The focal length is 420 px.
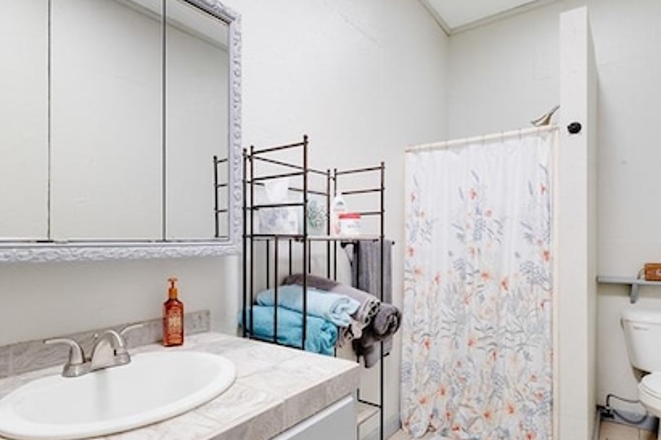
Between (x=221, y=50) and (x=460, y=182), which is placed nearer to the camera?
(x=221, y=50)

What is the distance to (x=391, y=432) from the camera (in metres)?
2.38

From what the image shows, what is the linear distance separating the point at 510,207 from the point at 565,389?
92cm

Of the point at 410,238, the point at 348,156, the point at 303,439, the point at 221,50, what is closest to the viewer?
the point at 303,439

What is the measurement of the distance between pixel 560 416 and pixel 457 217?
1.10 m

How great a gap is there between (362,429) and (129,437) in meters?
1.67

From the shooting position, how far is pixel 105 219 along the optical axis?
1.06 meters

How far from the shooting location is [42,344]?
0.94 m

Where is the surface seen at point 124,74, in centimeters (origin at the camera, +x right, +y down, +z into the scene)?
(-58, -41, 114)

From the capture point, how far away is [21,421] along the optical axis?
0.66m

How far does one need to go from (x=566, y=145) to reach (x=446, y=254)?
778mm

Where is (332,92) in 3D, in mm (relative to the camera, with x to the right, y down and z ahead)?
(-4, -602, 2026)

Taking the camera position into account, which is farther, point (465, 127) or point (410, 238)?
point (465, 127)

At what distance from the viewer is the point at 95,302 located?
1070mm

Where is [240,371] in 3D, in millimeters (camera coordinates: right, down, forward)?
(-228, 380, 1006)

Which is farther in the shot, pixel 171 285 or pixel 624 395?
pixel 624 395

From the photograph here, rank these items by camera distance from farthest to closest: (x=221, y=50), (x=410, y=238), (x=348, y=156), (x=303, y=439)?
(x=410, y=238), (x=348, y=156), (x=221, y=50), (x=303, y=439)

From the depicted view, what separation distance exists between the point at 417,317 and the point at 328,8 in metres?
1.70

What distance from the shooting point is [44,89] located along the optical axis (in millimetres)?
964

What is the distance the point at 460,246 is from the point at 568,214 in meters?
0.52

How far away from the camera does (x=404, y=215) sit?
258cm

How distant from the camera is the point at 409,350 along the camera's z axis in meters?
2.49

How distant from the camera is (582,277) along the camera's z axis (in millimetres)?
2085
